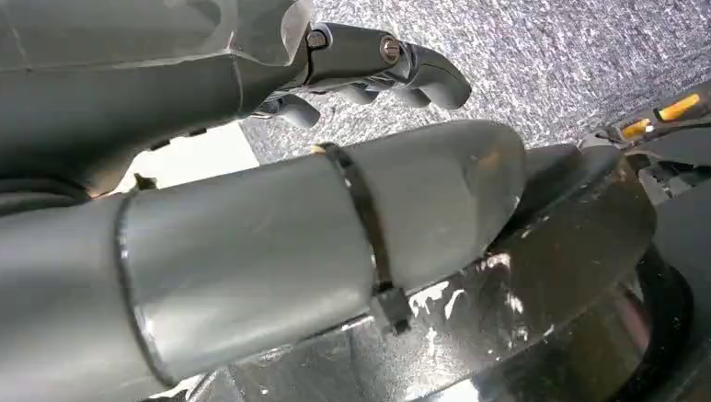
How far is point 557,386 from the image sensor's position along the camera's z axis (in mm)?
61

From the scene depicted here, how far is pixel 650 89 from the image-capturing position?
56.1 cm

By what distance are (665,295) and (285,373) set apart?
7.4 cm

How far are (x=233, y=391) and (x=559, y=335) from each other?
0.208 ft

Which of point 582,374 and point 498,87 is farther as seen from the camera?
point 498,87

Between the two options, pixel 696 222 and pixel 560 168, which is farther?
pixel 696 222

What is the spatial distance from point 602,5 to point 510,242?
679 mm

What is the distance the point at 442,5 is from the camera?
70.1 centimetres

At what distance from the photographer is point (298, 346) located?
0.213 feet

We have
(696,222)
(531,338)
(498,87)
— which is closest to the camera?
(531,338)

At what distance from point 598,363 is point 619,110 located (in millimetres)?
670

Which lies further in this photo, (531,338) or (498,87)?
(498,87)

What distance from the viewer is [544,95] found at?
65.9cm

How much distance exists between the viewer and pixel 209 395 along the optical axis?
8.4 centimetres

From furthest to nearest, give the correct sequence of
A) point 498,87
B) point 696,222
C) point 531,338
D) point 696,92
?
point 498,87
point 696,92
point 696,222
point 531,338

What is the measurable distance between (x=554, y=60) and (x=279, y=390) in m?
0.706

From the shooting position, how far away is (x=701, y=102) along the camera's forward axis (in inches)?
19.55

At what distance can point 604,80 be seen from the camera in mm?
596

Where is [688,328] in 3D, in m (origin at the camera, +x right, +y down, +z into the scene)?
(0.062, 0.024, 0.070)

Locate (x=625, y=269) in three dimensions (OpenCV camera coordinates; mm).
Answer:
(45, 12, 64)

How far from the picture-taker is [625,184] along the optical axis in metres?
0.072

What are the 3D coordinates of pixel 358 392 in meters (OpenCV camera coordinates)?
(0.000, 0.030, 0.062)

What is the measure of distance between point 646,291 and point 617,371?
1.7 cm
